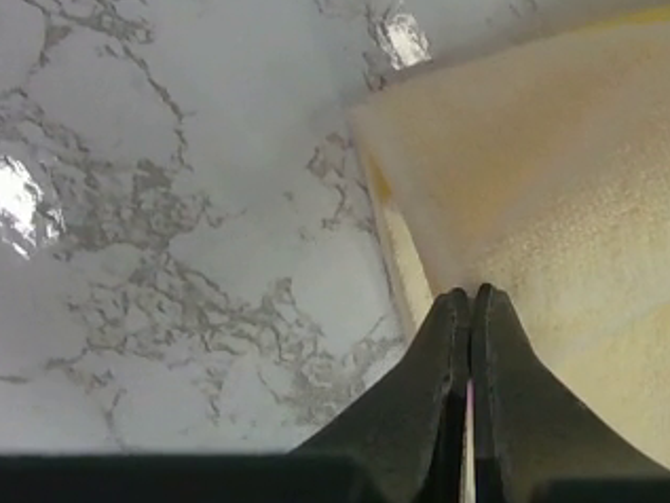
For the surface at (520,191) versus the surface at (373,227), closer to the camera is the surface at (520,191).
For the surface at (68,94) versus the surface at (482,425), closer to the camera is the surface at (482,425).
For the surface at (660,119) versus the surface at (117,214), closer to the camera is the surface at (660,119).
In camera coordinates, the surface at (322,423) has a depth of 0.223 m.
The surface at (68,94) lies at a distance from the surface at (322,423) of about 0.102 m.
